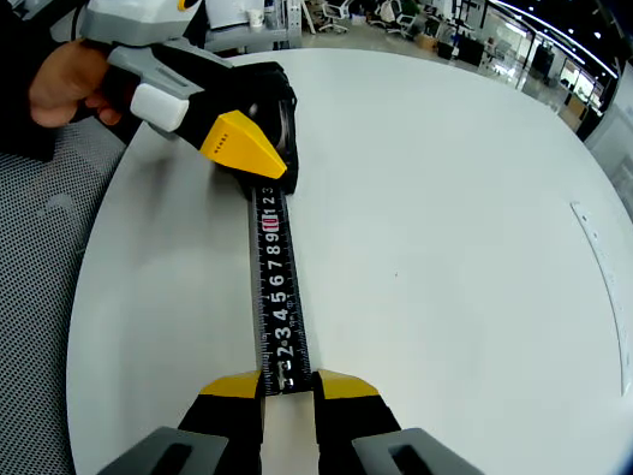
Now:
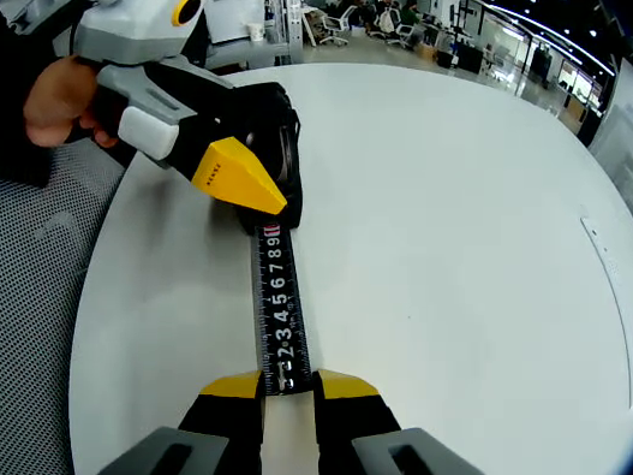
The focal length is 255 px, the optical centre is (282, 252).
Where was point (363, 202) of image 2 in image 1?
[356, 177]
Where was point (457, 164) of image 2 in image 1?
[449, 147]
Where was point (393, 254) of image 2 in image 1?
[384, 224]
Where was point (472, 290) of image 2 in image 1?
[461, 262]
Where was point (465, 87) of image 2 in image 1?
[465, 78]
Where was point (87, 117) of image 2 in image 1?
[94, 97]
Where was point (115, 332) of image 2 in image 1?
[116, 298]
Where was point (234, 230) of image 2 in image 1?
[233, 199]
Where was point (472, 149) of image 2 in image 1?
[465, 135]
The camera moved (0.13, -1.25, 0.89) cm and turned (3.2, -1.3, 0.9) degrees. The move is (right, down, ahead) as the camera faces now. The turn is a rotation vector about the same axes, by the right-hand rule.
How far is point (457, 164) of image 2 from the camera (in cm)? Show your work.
In image 1: (449, 147)
Lens distortion: too large to triangulate
Depth by eye ≈ 21.0 cm
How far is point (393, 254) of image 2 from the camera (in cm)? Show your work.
In image 1: (384, 224)
Lens distortion: too large to triangulate
Depth by eye ≈ 15.9 cm
